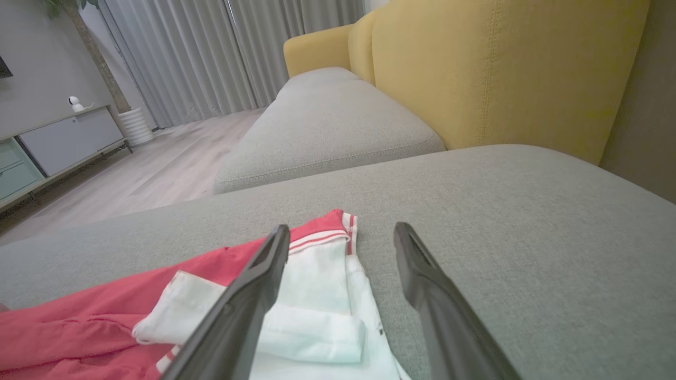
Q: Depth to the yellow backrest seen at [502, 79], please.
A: ~18 in.
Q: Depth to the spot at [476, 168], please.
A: ~13 in.
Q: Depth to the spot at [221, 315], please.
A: ~3 in.
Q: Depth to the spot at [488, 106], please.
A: ~19 in.
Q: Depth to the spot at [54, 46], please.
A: ~86 in.
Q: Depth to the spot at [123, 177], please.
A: ~76 in.
